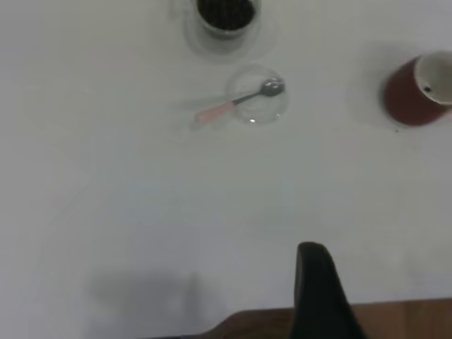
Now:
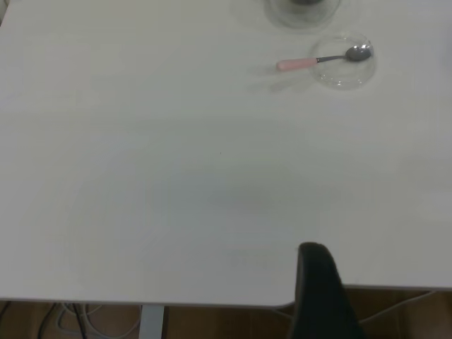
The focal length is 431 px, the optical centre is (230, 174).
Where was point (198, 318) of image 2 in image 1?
hidden
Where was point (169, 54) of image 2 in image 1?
[88, 87]
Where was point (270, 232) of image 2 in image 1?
[193, 270]
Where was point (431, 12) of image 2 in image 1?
[342, 40]
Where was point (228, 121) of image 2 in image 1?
[152, 161]
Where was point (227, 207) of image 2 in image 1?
[154, 249]
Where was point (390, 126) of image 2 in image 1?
[297, 163]
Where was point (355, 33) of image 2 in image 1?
[271, 64]
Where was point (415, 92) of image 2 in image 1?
[320, 128]
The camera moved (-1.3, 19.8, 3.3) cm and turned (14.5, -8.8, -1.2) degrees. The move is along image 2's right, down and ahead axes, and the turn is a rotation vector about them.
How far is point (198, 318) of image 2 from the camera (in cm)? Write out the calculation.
Same point in image 1: hidden, so can't triangulate
Depth ≈ 131.2 cm
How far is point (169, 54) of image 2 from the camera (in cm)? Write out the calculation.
Same point in image 1: (88, 87)
Lens distortion: small
Corrected for the turn = (88, 87) rotated by (-14.5, 8.8, 1.2) degrees = (161, 196)
Shift in y = 196 − 54 = 142 px
Pixels from centre = 196 − 174 = 22 px
Depth = (focal length × move down − pixels from centre × move ahead) / shift = (431 × 19.8 − 22 × 3.3) / 142 = (8533.8 − 72.6) / 142 = 8461.2 / 142 = 59.6 cm
